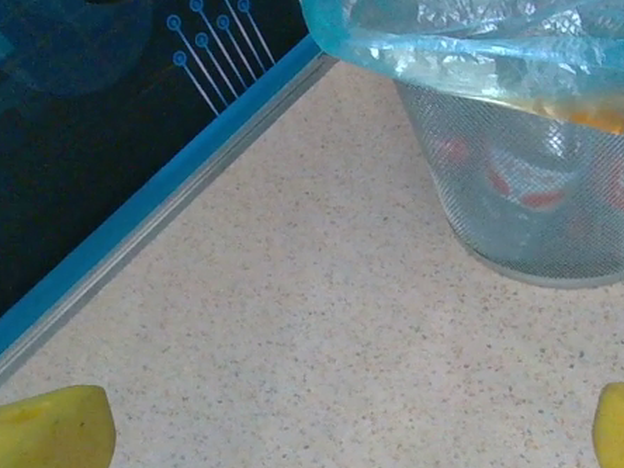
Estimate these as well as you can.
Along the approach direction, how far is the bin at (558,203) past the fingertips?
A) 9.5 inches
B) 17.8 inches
A)
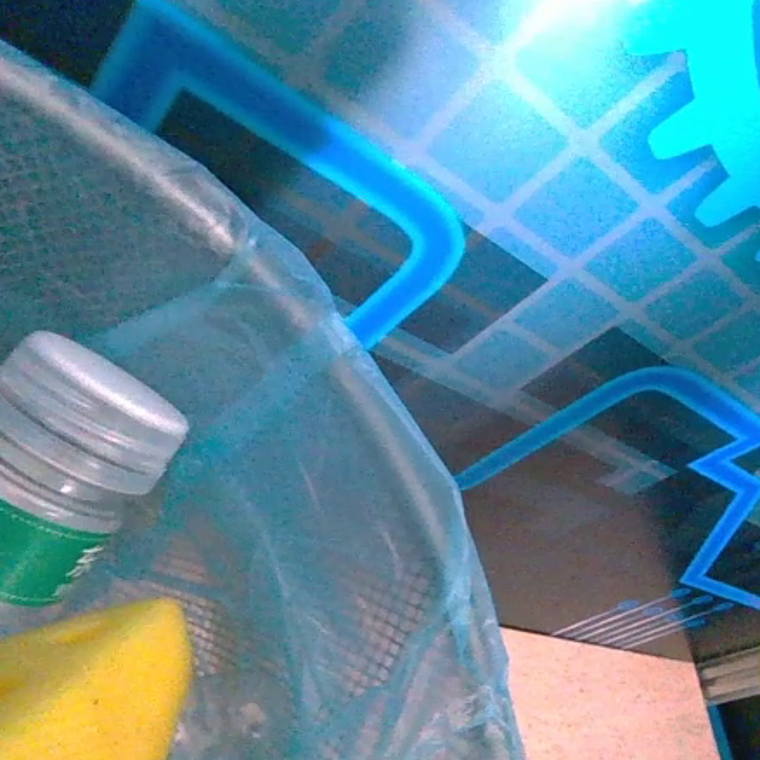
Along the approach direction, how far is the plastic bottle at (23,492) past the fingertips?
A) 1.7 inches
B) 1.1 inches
A)
